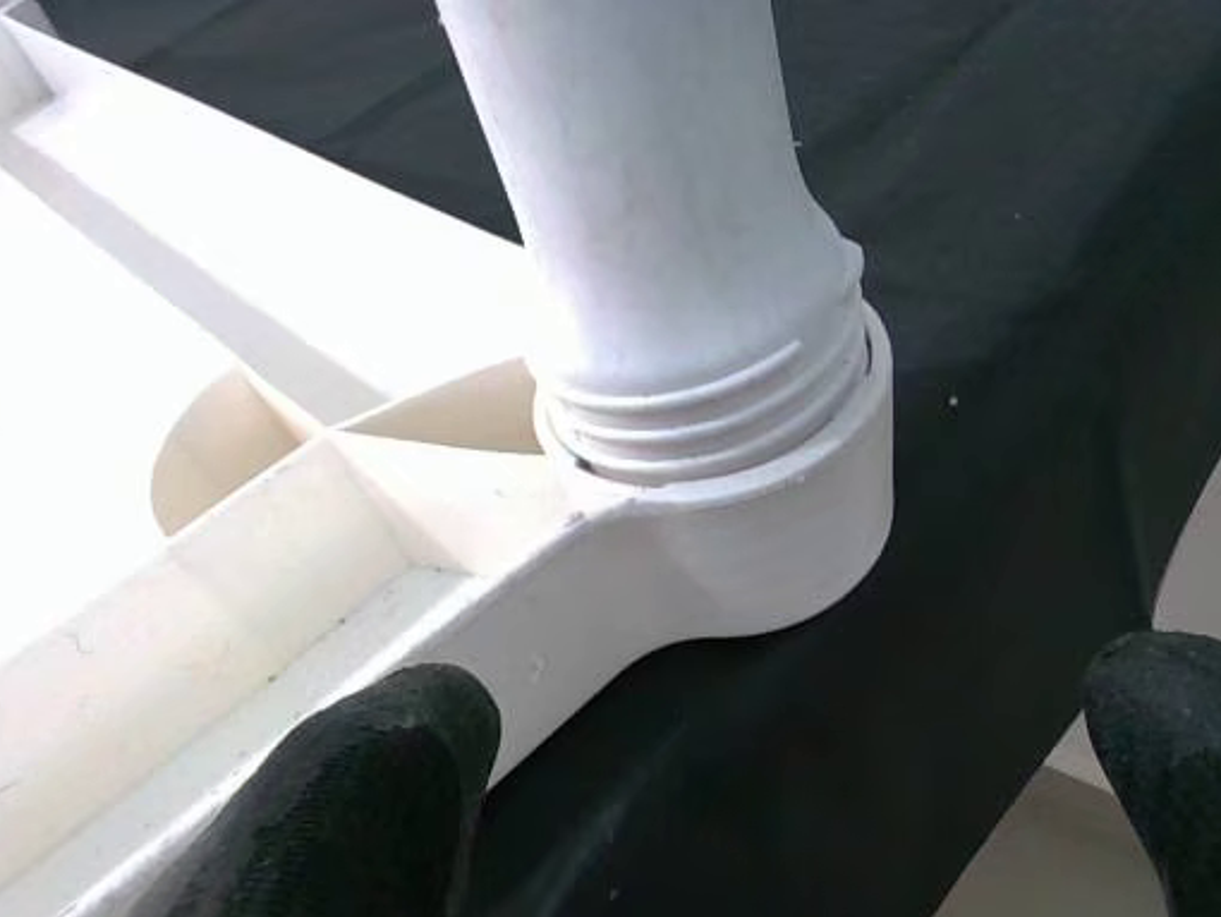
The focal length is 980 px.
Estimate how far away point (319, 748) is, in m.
0.08
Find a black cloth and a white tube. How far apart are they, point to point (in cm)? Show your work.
Black cloth: at (1107, 202), depth ~ 24.6 cm
White tube: at (697, 348), depth ~ 14.0 cm
Offset in the image plane ~ 11.7 cm
Depth offset = 24.6 - 14.0 = 10.6 cm
Total distance = sqrt(offset in the image plane**2 + depth offset**2) = sqrt(11.7**2 + 10.6**2) = 15.8 cm
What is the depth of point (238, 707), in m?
0.20
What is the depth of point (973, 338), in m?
0.22
